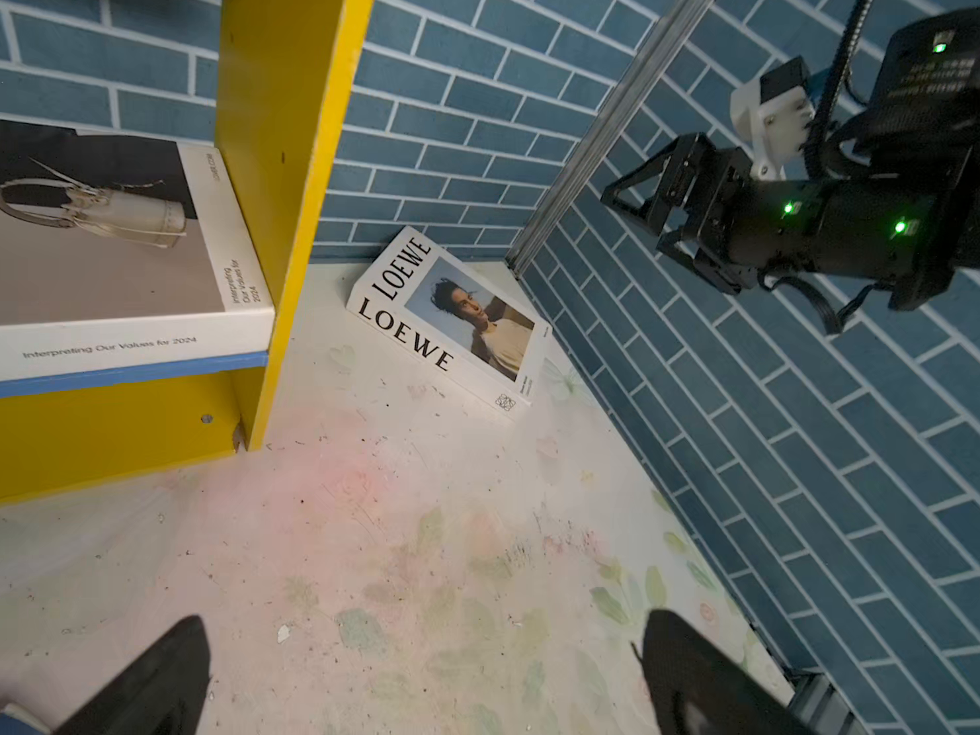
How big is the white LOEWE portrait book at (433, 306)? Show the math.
Physical size ≈ 26.9 cm
Endpoints: (372, 264), (536, 378)
Apparent size = √((536 - 372)² + (378 - 264)²) = 200 px
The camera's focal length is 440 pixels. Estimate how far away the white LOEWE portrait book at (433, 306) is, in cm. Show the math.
Depth = focal length × physical size / apparent size = 440 × 26.9 / 200 = 59.2 cm
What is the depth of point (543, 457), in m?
0.595
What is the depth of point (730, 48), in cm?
56.9
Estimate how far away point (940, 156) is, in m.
0.229
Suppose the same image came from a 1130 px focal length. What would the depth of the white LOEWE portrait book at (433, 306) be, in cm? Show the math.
Depth = focal length × physical size / apparent size = 1130 × 26.9 / 200 = 152.0 cm
